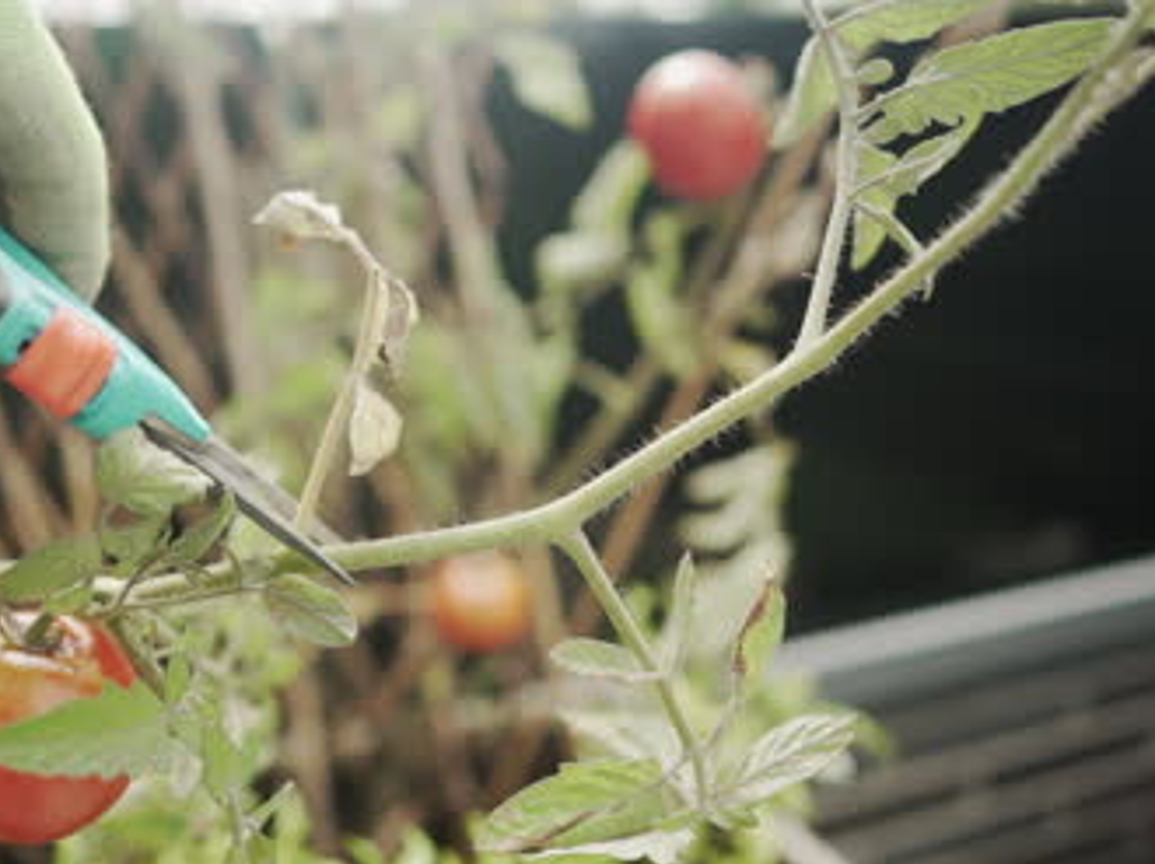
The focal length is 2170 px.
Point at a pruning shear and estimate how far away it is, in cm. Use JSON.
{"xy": [47, 330], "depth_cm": 40.4}
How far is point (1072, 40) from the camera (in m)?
0.394
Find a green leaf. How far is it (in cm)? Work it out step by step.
Pixel: (988, 75)
Edge pixels: (869, 127), (1114, 22)
Span in the image = √((1114 − 869)² + (127 − 22)²) = 267 px
True span ≈ 5.0 cm
Depth = focal length × true span ÷ span in the image = 2170 × 5.0 ÷ 267 = 40.6 cm
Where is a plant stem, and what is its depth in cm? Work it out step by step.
Pixel: (638, 648)
Edge pixels: (572, 533), (705, 809)
Span in the image = √((705 − 572)² + (809 − 533)²) = 306 px
True span ≈ 5.8 cm
Depth = focal length × true span ÷ span in the image = 2170 × 5.8 ÷ 306 = 41.1 cm
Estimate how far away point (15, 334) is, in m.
0.405
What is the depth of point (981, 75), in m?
0.405
